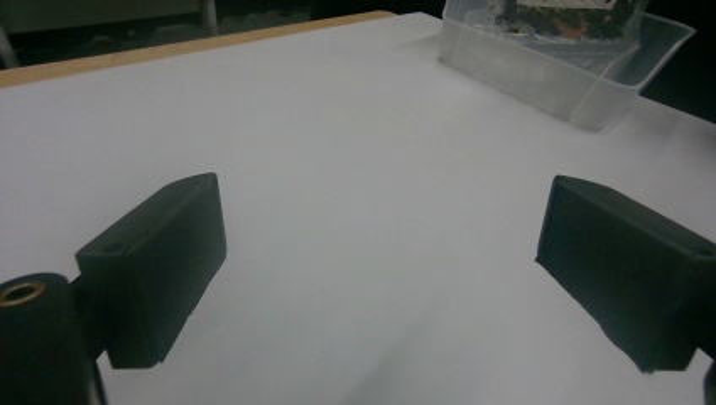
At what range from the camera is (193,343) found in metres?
0.157

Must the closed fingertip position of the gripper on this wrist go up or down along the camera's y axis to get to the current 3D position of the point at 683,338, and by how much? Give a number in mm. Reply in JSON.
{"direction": "down", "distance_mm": 28}

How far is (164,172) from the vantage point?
23.4 centimetres

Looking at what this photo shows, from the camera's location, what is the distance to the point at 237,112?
0.987 feet

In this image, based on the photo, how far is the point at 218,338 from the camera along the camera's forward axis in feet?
0.527

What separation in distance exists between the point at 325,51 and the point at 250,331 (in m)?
0.354

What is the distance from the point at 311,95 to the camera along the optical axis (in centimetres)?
34.3

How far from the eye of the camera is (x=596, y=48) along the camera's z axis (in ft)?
1.368

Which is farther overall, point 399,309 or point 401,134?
point 401,134

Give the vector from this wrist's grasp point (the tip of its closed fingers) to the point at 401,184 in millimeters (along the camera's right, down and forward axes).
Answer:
(26, -8, 156)

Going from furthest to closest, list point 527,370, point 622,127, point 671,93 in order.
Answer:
point 671,93 → point 622,127 → point 527,370

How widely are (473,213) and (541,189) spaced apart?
0.075m

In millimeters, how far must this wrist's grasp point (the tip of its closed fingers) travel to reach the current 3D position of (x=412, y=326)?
100

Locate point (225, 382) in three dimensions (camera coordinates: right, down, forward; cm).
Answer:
(-5.4, 7.3, 14.8)

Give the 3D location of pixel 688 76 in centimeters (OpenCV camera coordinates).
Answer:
(44.0, -16.8, 48.5)

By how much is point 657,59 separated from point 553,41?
107 millimetres

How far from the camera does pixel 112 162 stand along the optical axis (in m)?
0.233

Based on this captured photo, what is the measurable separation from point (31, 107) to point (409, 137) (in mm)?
284

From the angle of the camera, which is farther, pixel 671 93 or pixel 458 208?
pixel 671 93

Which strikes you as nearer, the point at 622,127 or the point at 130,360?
the point at 130,360

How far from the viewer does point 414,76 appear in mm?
416

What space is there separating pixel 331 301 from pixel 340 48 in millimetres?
351

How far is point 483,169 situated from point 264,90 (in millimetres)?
206

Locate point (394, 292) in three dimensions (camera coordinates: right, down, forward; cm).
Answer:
(1.9, 4.7, 19.3)

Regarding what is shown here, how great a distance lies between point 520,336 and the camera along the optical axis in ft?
0.607

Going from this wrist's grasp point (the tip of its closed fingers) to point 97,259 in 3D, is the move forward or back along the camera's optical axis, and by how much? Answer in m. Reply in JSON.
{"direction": "back", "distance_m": 0.046}

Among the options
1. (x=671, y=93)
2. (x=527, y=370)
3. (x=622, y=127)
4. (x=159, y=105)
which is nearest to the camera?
(x=527, y=370)
